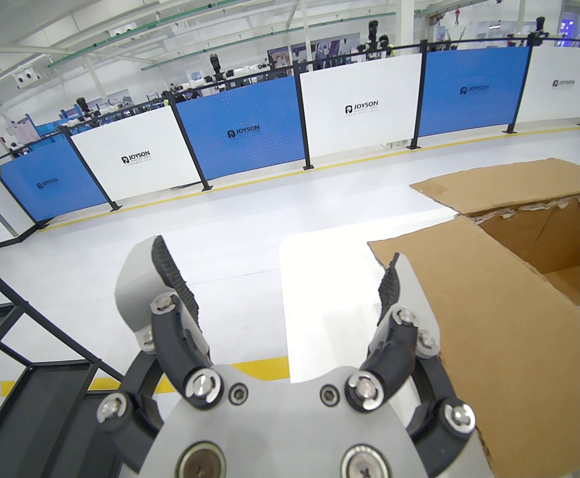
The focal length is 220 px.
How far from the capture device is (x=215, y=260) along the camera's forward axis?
1.644m

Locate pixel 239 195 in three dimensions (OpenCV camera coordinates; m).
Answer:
(-0.489, -0.568, 2.528)

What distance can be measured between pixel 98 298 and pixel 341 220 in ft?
6.381

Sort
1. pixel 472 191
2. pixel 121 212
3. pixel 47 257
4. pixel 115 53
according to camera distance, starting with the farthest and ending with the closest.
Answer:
pixel 115 53, pixel 121 212, pixel 47 257, pixel 472 191

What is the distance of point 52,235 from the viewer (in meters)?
2.615

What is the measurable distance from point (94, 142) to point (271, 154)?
85.87 inches

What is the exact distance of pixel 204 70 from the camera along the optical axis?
5657 millimetres

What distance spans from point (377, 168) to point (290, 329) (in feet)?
8.755

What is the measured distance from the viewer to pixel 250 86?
2.330 m

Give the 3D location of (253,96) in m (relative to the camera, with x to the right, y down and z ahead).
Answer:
(-0.315, -1.662, 2.389)

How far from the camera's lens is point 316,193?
89.30 inches

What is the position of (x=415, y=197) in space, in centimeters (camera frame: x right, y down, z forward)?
(118.5, -41.8, 190.0)

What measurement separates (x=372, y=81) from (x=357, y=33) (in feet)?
21.255

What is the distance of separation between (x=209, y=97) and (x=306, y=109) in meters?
1.105

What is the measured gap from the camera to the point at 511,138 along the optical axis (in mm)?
2686

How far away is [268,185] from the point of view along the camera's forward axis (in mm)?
2631

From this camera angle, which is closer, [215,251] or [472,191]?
[472,191]

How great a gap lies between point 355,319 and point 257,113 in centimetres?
272.9

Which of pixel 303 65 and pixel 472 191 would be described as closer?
pixel 472 191

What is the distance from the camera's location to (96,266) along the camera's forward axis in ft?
6.099

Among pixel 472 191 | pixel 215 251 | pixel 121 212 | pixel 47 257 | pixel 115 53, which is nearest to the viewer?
pixel 472 191

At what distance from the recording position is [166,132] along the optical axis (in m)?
2.538
